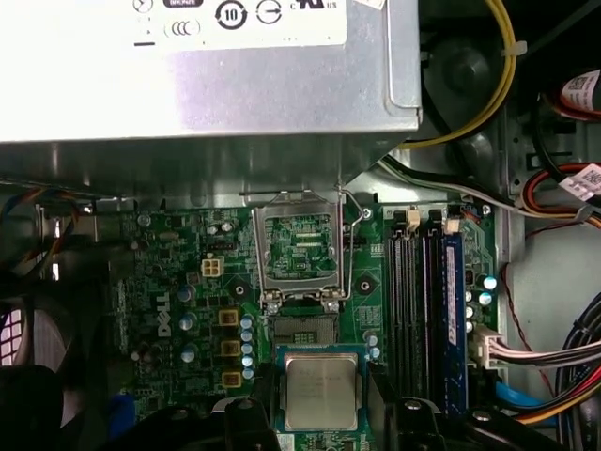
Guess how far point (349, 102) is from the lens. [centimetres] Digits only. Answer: 8.1
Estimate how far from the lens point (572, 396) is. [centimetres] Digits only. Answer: 17.1
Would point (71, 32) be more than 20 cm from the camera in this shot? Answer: no
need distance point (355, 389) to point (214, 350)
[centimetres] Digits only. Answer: 10.5
